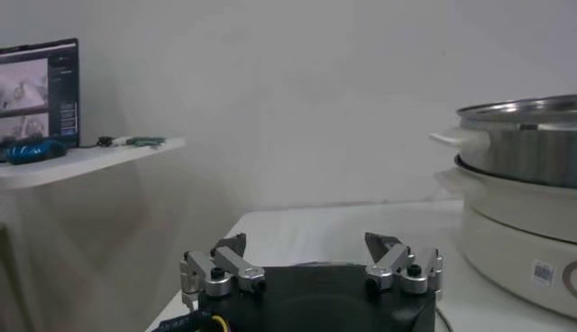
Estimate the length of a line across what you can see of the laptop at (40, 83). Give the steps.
Physical size ≈ 21.1 cm
Edge pixels: (40, 44), (40, 134)
Apparent size = 134 − 44 = 90 px
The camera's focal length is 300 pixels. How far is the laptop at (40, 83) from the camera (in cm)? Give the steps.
Distance = focal length × physical size ÷ apparent size = 300 × 21.1 ÷ 90 = 70.3 cm
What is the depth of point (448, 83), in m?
0.637
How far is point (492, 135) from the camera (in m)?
0.331
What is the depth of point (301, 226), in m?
0.624
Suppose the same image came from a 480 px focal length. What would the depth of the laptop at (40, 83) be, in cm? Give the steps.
Distance = focal length × physical size ÷ apparent size = 480 × 21.1 ÷ 90 = 112.5 cm
